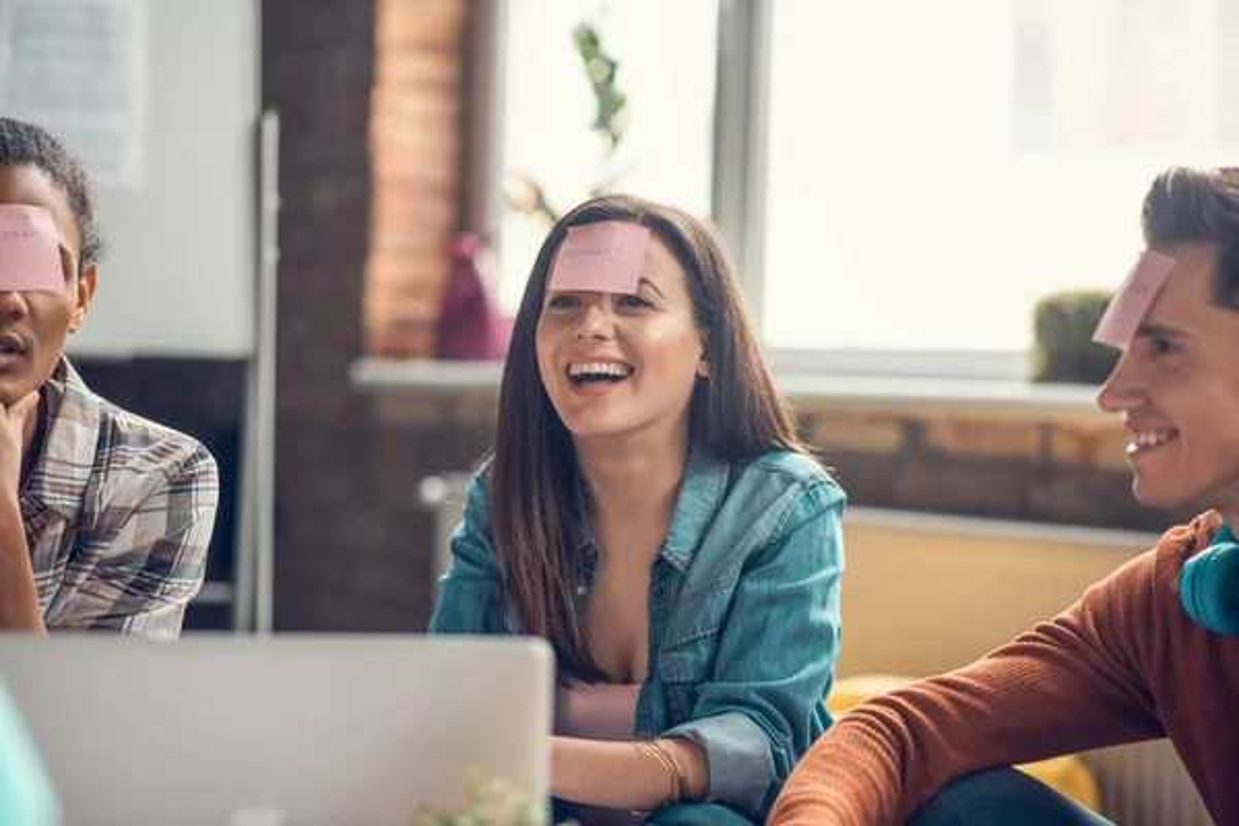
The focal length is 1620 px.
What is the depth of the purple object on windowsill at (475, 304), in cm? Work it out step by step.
Edges: (478, 233), (456, 360)
Real span ≈ 27.1 cm
Span in the image = sqrt((478 - 456)^2 + (360 - 233)^2) = 129 px
Distance = focal length * real span / span in the image = 1620 * 27.1 / 129 = 340.3 cm
